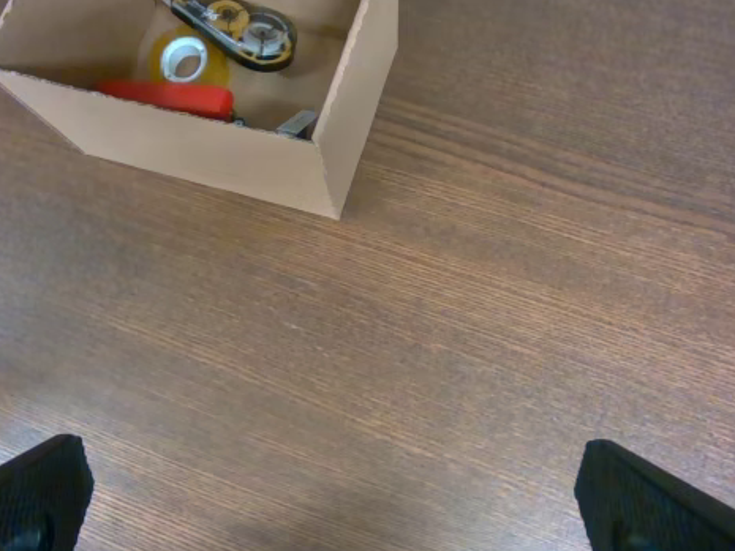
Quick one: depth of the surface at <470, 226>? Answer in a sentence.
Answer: The camera sees the surface at <470, 226> at a depth of 32.5 centimeters.
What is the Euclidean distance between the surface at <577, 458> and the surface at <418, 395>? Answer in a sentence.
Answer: Between the surface at <577, 458> and the surface at <418, 395>, the distance is 9.3 centimeters.
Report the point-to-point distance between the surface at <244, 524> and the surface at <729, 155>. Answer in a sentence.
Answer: The estimated distance from the surface at <729, 155> to the surface at <244, 524> is 36.7 centimeters.
